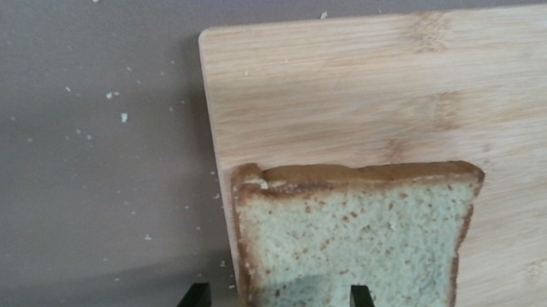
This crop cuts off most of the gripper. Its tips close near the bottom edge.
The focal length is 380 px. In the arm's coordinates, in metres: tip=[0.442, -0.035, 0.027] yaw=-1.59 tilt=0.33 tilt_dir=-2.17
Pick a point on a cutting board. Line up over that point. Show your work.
Cutting board: at (494, 89)
Where the gripper would land: (281, 299)
Offset right in the image ≈ 0.113 m
Offset up in the image ≈ 0.086 m
Image right, in the arm's axes = (cos(yaw), sin(yaw)) = (cos(-1.59), sin(-1.59)) = (-0.019, -1.000)
Image up, in the arm's axes = (-sin(yaw), cos(yaw)) = (1.000, -0.019)
Move = offset right * image right + offset up * image up = 0.113 * (-0.019, -1.000) + 0.086 * (1.000, -0.019) = (0.084, -0.115) m
Target = tip + move = (0.442, -0.035) + (0.084, -0.115) = (0.526, -0.150) m
Distance to move = sqrt(0.084^2 + (-0.115)^2) = 0.142 m
Lined up before the move (within 0.02 m)? 0.142 >= 0.02, so no
